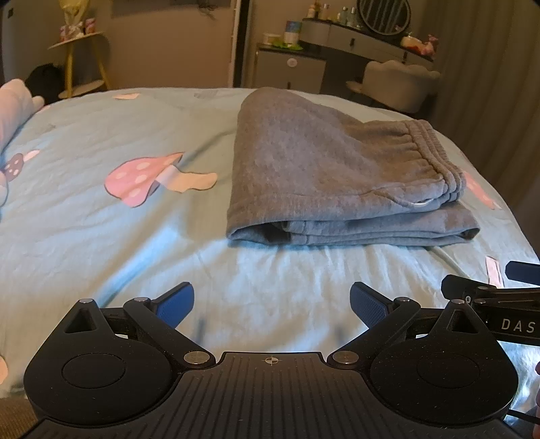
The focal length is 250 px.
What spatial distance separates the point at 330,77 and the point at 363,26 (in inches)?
20.78

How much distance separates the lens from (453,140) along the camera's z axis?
1106mm

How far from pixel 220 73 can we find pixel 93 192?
163.2 cm

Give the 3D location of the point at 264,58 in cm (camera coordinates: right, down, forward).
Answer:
(-4.3, -90.7, 117.1)

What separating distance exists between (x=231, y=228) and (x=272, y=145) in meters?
0.104

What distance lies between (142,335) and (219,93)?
21.83 inches

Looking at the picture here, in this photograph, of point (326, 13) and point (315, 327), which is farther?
point (326, 13)

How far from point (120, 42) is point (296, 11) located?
1243mm

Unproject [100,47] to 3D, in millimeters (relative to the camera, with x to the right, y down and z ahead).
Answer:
(-1265, -1308, 1185)

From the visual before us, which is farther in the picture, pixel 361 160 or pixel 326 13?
pixel 326 13

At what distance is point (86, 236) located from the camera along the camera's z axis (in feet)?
0.677

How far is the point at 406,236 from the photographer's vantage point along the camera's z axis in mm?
258

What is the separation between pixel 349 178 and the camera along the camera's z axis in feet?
0.860

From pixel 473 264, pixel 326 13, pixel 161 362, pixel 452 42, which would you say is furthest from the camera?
pixel 326 13

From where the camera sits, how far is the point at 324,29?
106.7 centimetres

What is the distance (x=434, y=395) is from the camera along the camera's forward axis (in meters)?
0.043

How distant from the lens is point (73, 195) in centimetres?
24.0

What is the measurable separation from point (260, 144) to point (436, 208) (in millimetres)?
230

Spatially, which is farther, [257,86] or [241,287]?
[257,86]

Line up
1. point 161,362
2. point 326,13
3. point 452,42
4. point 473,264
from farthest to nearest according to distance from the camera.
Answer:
point 326,13 → point 452,42 → point 473,264 → point 161,362

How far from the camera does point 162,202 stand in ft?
0.840

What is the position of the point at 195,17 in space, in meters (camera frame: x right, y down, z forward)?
(-0.516, -1.399, 1.226)

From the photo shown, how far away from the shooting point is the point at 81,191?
9.71 inches
